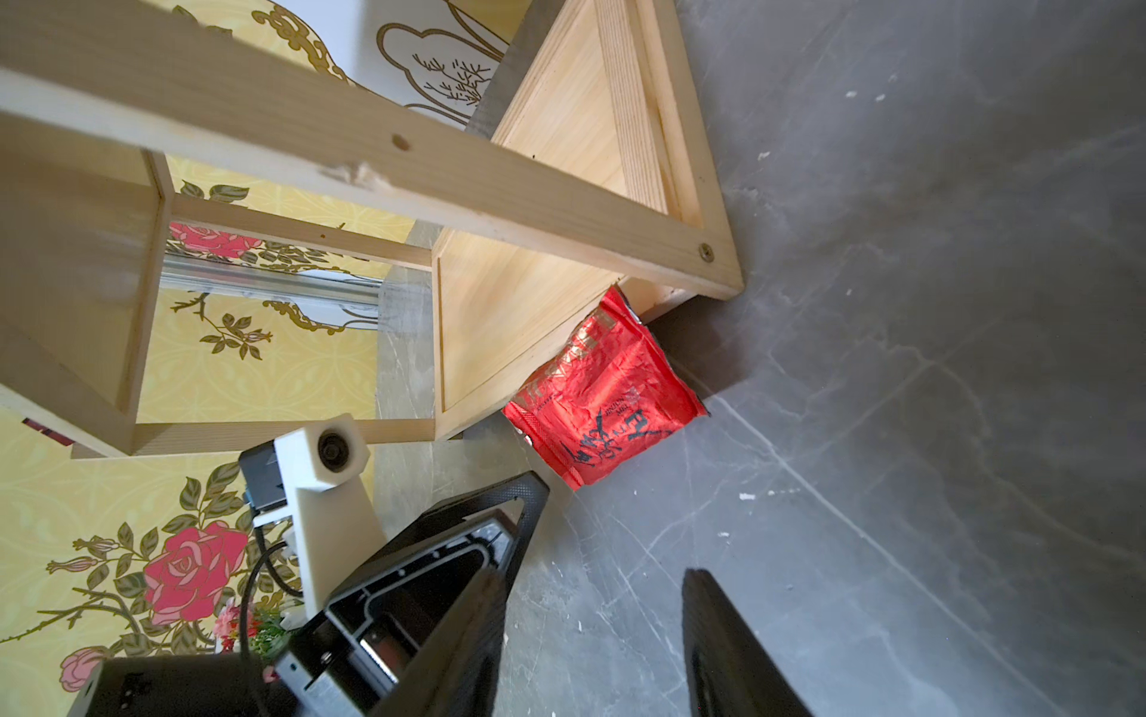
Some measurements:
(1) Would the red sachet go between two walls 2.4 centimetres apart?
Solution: no
